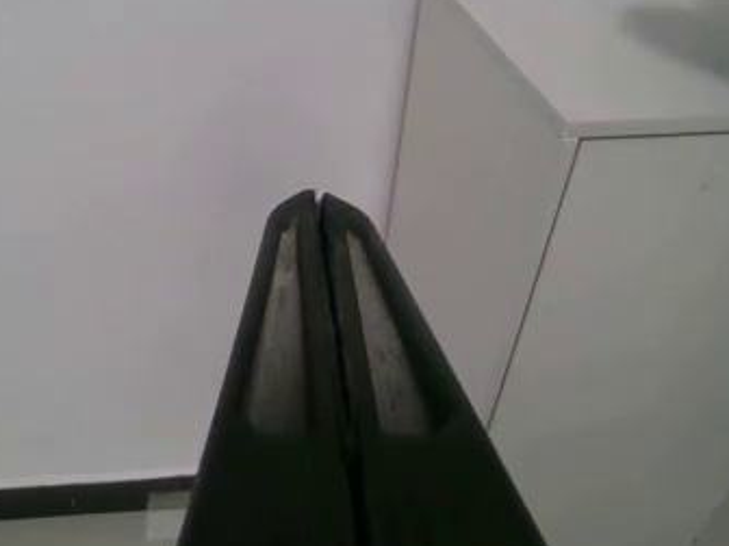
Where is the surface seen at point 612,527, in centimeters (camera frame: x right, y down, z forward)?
(22.3, 23.3, 69.4)

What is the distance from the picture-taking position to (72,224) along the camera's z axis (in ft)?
2.22

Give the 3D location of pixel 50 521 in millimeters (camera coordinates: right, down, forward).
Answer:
(-442, 351, 948)

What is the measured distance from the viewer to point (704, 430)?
60.8 cm

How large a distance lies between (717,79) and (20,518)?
960 millimetres

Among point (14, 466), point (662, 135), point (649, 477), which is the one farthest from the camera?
point (14, 466)

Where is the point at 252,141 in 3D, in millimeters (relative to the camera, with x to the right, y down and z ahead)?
(-110, -127, 669)

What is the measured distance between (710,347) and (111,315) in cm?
57.0

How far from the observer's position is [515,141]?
44.8 centimetres

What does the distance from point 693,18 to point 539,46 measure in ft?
0.41

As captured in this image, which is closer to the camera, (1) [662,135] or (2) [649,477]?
(1) [662,135]

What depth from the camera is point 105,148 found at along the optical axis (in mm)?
636

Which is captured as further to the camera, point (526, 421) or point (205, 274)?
point (205, 274)

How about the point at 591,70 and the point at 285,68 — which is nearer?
the point at 591,70

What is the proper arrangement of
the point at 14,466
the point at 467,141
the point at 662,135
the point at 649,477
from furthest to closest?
the point at 14,466, the point at 649,477, the point at 467,141, the point at 662,135

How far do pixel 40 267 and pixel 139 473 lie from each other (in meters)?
0.37

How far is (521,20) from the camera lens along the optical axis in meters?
0.49

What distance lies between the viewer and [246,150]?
67.4 cm

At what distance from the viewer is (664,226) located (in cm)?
43.4

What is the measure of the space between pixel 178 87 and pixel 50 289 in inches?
10.68

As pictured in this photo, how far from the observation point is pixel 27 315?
73.5cm

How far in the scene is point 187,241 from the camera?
0.72 m

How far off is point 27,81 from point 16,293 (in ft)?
0.81
